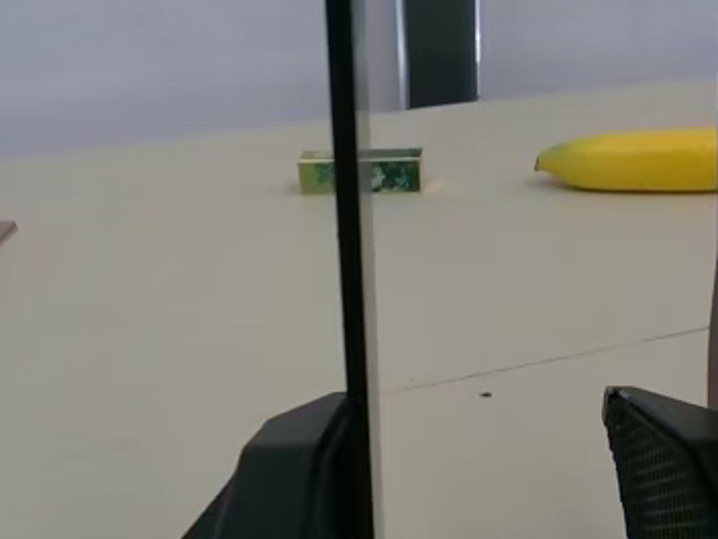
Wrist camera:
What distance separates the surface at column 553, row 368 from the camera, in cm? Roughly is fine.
28 cm

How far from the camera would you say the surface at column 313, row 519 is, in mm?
67 mm

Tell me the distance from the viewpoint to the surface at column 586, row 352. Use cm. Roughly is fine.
29 cm

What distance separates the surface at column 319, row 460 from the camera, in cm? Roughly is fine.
7 cm

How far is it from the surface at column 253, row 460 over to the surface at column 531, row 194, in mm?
397 mm

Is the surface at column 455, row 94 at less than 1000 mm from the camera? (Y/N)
Y

